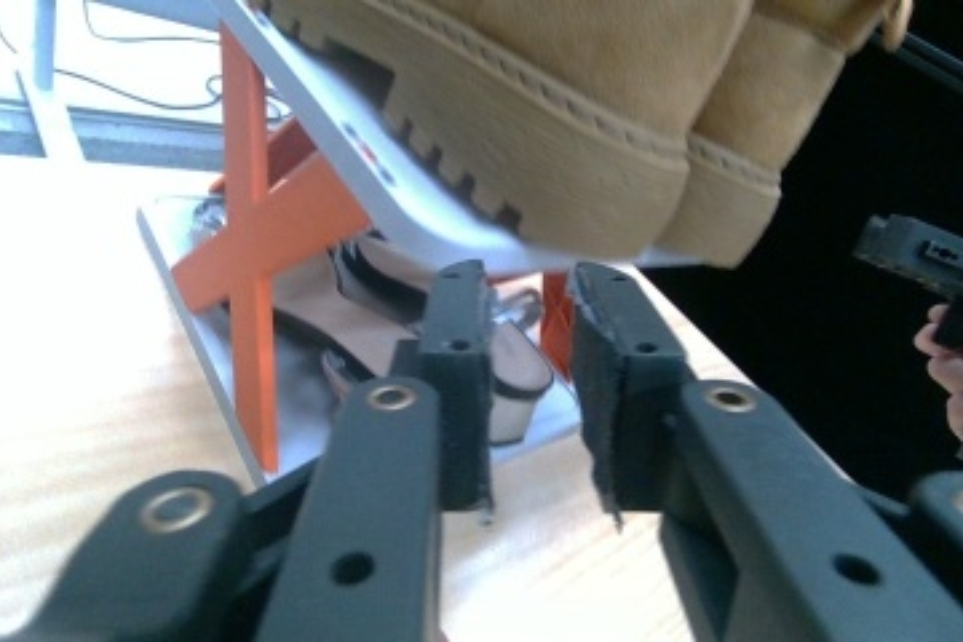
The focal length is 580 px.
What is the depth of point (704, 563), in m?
0.072
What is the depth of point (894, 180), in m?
1.072
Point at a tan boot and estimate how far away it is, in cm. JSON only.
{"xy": [549, 92], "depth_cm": 17.2}
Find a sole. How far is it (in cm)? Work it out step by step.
Position in the image: (565, 172)
Opposite edges: (436, 170), (499, 49)
Span in the image = sqrt((499 - 436)**2 + (170 - 49)**2) = 136 px
Physical span ~ 4.5 cm
Distance from the camera = focal length * physical span / span in the image = 580 * 4.5 / 136 = 19.2 cm
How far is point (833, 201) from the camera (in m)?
1.141
